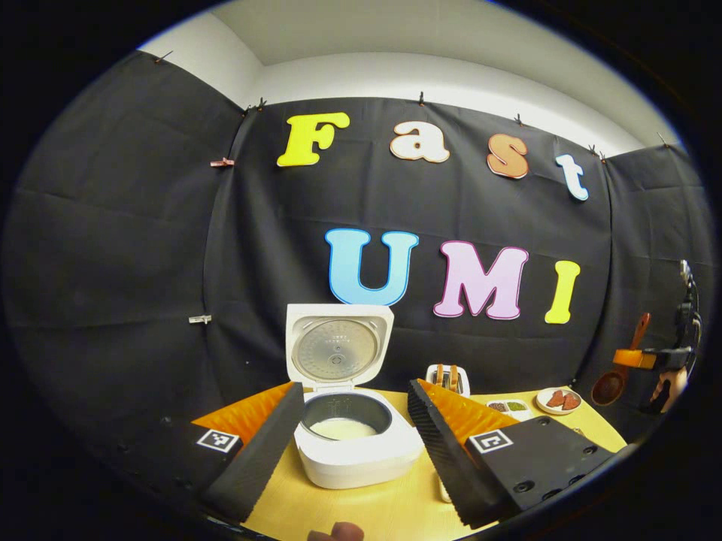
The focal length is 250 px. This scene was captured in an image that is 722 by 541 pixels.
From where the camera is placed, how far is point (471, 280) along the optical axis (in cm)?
80.6

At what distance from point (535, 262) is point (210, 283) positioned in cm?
131.3

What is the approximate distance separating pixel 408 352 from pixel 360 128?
3.425 ft

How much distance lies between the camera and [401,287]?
0.852 metres

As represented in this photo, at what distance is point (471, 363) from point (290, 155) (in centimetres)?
120.7

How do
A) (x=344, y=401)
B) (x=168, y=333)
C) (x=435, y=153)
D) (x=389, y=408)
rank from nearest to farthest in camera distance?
(x=389, y=408) → (x=344, y=401) → (x=168, y=333) → (x=435, y=153)

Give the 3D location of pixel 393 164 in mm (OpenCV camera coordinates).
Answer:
(130, -472, 850)

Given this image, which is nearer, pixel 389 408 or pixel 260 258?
pixel 389 408

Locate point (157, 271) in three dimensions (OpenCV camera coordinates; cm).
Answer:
(-69.8, -0.1, 60.9)

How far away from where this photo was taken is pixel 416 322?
2.764ft

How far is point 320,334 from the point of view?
50.0 centimetres

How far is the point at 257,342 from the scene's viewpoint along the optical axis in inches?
35.34

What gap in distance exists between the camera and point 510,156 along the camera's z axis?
76.8 centimetres

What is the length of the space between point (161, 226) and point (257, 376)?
32.41 inches

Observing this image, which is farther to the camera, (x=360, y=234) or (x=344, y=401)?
(x=360, y=234)

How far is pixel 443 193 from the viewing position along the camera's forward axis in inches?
32.87

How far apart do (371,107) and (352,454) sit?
4.279 ft

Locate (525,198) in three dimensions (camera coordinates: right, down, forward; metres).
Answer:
(0.663, -0.331, 0.764)

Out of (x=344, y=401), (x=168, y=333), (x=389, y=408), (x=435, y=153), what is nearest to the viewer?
(x=389, y=408)

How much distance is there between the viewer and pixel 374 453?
290 mm

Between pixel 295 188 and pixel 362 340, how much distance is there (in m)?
0.701

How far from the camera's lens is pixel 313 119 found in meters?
0.866
